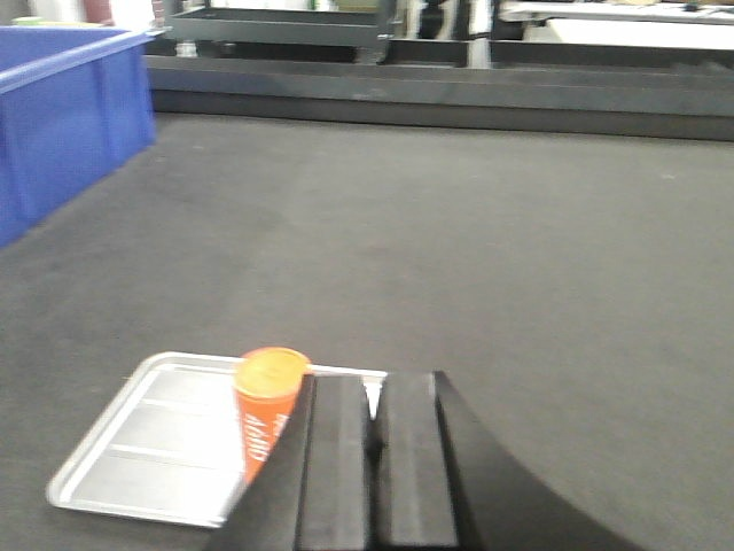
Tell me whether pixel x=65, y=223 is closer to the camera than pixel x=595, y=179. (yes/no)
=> yes
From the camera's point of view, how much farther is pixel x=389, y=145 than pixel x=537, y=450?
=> approx. 51.9 centimetres
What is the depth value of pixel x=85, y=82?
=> approx. 71.6 centimetres
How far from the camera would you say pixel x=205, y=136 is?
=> approx. 93.7 centimetres
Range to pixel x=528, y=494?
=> approx. 7.3 centimetres
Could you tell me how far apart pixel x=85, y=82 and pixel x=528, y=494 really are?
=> approx. 78.2 centimetres
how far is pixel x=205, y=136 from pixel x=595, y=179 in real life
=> approx. 60.5 centimetres
